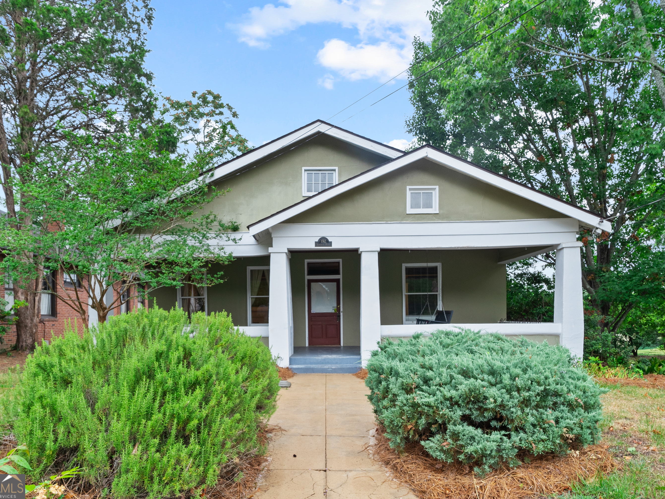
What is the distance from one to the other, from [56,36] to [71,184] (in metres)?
7.80

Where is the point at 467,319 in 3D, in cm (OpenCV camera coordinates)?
(392, 202, 1269)

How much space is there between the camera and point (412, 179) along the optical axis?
34.2ft

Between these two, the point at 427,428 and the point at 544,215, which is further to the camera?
the point at 544,215

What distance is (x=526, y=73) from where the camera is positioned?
14326 millimetres

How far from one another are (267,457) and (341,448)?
34.2 inches

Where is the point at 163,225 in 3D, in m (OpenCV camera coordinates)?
(-4.25, -0.59, 10.86)

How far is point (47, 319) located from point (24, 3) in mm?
11066

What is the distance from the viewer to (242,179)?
12.0m

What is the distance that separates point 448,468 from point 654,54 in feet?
48.7

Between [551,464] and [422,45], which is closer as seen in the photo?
[551,464]

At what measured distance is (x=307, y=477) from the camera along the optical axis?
416 cm

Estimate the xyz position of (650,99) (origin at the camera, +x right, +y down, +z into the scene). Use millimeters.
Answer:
(10621, -4999, 14751)

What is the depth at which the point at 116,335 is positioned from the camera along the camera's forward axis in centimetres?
385

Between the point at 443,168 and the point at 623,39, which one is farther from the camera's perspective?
the point at 623,39

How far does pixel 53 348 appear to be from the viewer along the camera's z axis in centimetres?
367

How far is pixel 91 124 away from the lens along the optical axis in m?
14.5

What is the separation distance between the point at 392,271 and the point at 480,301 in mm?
2724

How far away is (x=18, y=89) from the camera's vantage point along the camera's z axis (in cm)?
1306

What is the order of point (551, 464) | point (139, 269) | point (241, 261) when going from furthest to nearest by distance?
point (241, 261)
point (139, 269)
point (551, 464)

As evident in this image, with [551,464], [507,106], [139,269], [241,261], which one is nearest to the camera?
[551,464]

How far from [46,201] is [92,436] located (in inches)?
279

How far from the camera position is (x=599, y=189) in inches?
604
